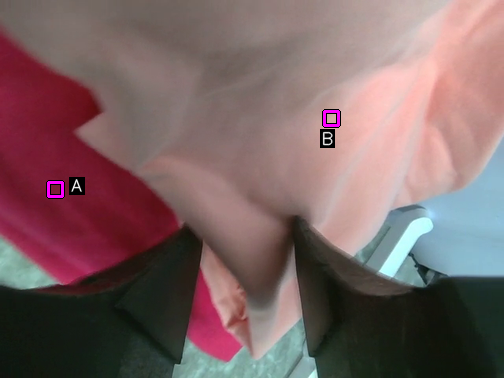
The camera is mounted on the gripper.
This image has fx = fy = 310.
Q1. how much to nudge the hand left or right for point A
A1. left: 2.5 inches

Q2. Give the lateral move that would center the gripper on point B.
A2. right: 1.5 inches

